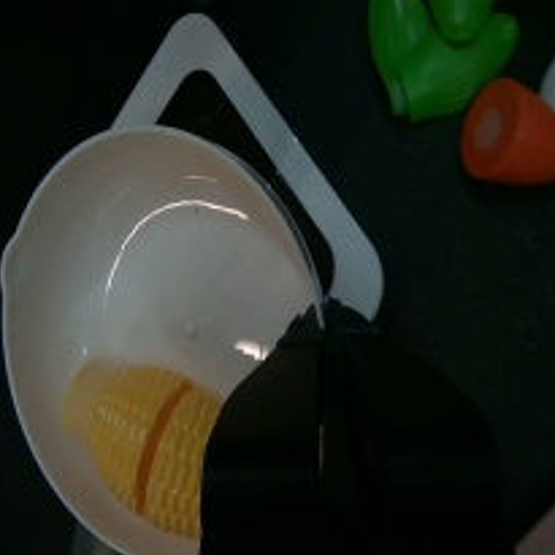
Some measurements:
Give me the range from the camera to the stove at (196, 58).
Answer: 10.3 inches
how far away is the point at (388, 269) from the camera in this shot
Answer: 9.1 inches
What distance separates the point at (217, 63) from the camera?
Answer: 10.1 inches
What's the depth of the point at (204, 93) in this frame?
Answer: 10.2 inches
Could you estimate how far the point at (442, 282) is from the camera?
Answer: 8.7 inches
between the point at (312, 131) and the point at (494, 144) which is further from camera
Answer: the point at (312, 131)
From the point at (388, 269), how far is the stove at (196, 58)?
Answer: 5.9 inches
